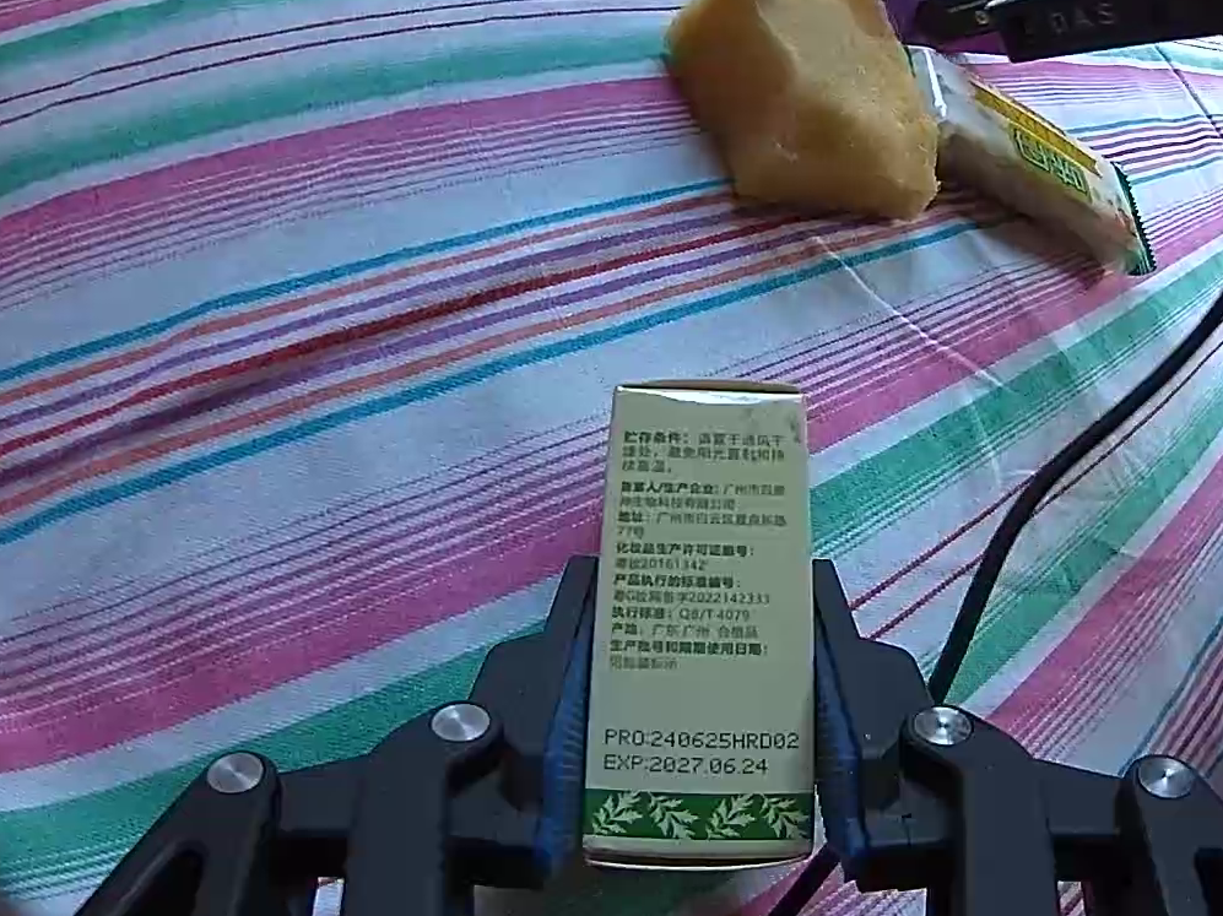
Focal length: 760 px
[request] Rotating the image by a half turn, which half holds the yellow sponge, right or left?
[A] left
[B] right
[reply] [A]
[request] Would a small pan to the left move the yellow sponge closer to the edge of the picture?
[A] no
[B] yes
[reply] [B]
